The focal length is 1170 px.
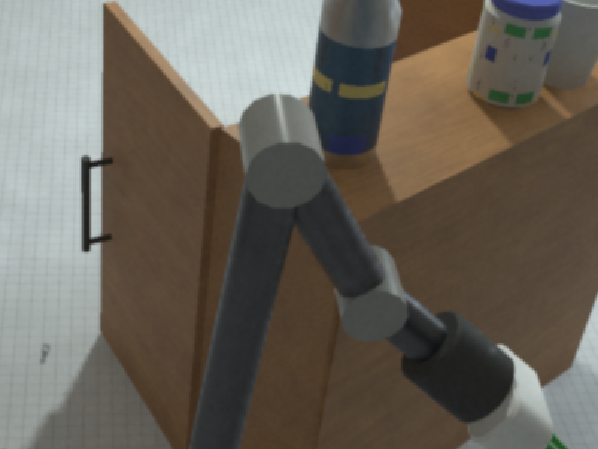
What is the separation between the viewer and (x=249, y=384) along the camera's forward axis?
86.8 centimetres

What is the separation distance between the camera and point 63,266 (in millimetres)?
1566

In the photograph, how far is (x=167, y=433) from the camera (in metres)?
1.334

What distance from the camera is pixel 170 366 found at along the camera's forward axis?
4.175ft

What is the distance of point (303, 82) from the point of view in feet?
6.616

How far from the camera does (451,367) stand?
91.0 centimetres

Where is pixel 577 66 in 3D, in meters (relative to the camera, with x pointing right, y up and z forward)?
(0.275, 0.156, 1.148)

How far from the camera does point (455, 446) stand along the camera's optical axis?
4.514 feet

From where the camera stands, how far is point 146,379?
1355mm

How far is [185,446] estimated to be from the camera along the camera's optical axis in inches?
50.82

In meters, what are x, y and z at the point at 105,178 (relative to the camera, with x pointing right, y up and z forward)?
(-0.217, 0.052, 1.319)
